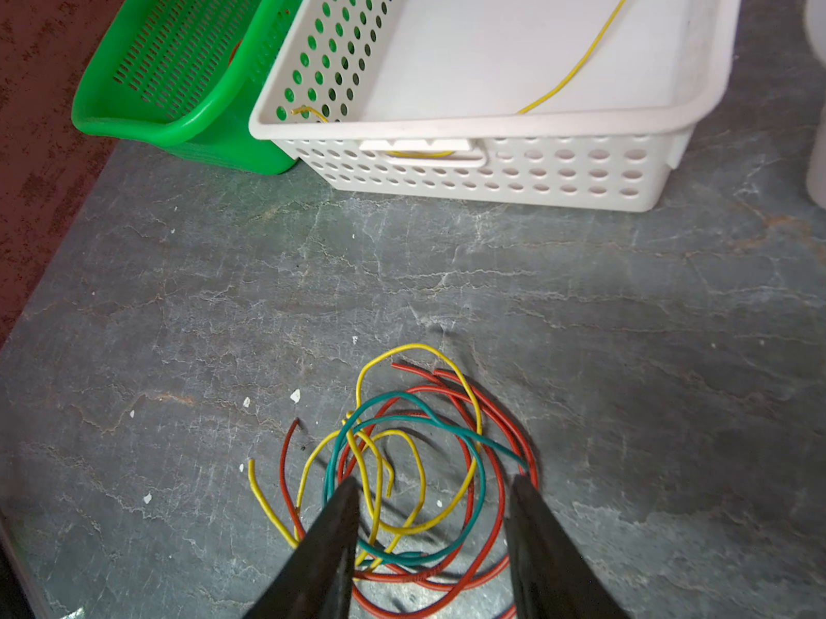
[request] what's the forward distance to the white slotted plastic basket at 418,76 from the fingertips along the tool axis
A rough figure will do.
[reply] approx. 11 in
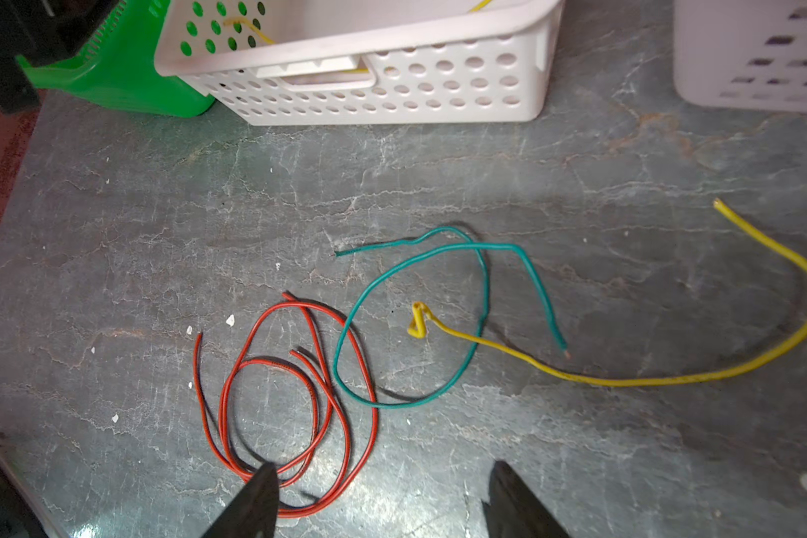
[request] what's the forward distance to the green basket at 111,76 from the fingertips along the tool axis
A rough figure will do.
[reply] approx. 9 in
